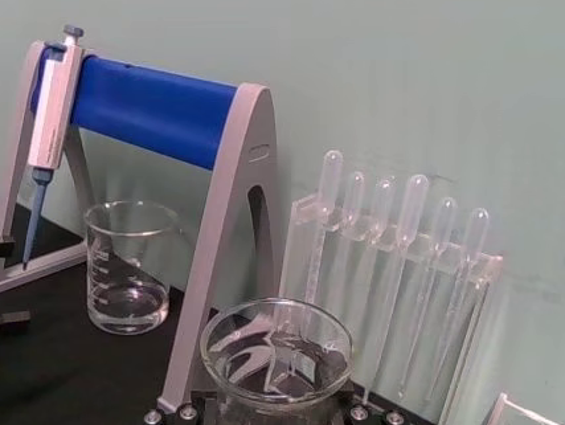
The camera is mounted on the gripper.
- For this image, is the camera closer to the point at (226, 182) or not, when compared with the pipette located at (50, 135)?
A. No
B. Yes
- B
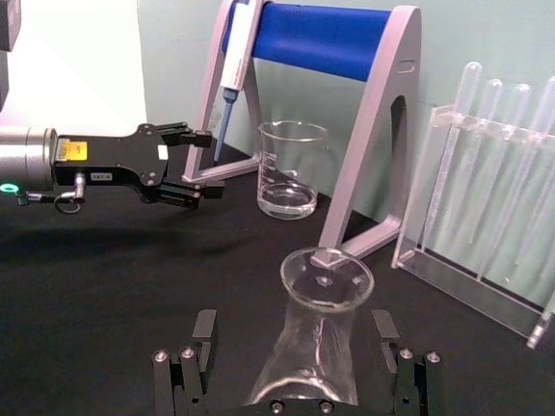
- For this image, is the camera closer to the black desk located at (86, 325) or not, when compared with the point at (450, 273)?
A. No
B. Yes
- B
